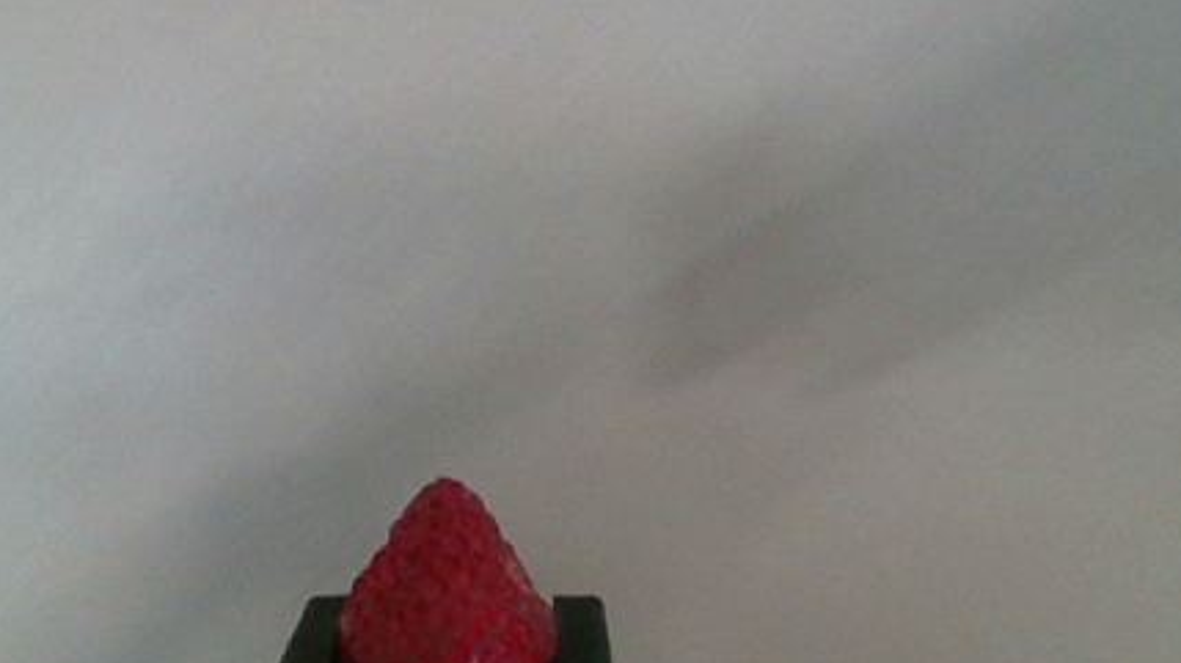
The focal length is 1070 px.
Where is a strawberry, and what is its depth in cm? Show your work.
Pixel: (447, 645)
Opposite edges: (339, 642), (557, 642)
Size in pixels = 557 - 339 = 218 px
Physical size ≈ 2.8 cm
Depth = focal length × physical size / size in pixels = 1070 × 2.8 / 218 = 13.7 cm
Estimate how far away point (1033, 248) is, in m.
0.218
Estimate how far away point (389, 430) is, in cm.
24.4
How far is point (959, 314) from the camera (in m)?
0.223
